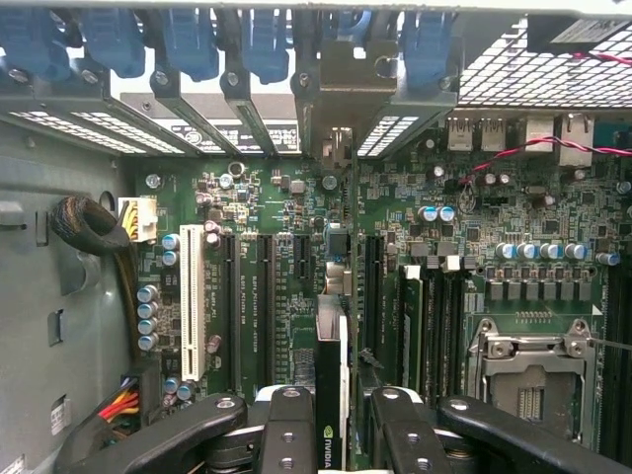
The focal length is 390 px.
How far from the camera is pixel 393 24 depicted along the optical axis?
101 millimetres

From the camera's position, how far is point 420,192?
0.726ft

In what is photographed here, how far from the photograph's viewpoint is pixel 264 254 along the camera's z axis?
220 millimetres

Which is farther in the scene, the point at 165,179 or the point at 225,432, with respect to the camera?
the point at 165,179

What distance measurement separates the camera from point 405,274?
0.210 meters

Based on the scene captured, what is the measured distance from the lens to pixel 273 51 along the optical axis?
101 mm

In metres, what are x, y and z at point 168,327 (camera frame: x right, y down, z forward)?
(-0.085, 0.050, 0.224)

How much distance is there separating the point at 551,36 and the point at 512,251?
0.154 m

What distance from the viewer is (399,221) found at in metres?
0.222

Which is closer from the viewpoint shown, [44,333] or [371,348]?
[44,333]

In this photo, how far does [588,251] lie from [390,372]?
0.444ft

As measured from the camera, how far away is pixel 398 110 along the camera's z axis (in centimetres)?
11.9

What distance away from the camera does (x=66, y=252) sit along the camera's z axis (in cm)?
17.1

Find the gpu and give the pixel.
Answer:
(332, 396)

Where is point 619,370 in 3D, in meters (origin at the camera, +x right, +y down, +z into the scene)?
(0.181, 0.077, 0.228)

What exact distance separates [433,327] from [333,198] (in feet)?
0.307

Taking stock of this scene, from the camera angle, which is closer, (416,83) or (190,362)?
(416,83)

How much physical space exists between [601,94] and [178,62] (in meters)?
0.171
